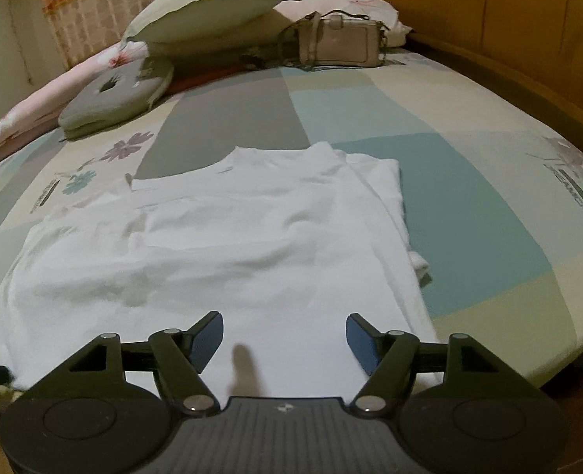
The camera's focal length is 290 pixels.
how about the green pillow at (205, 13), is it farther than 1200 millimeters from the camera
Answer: No
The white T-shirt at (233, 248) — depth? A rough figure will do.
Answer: 218 millimeters
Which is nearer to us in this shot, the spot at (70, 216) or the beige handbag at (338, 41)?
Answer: The spot at (70, 216)
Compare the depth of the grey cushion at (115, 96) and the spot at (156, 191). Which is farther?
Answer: The grey cushion at (115, 96)
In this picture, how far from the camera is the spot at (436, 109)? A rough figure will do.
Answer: 407 millimeters
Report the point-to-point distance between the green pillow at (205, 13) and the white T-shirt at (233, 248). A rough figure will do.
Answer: 659 millimeters
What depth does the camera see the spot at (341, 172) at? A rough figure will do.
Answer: 265 millimeters
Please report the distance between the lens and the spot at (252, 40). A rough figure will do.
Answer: 694 millimeters
